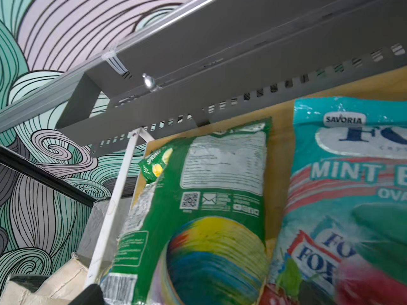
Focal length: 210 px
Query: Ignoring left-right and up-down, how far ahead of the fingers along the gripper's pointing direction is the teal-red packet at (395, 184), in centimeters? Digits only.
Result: 2
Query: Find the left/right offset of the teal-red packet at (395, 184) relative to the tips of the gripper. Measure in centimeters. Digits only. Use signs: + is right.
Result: 9
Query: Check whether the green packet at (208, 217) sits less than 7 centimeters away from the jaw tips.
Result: Yes.
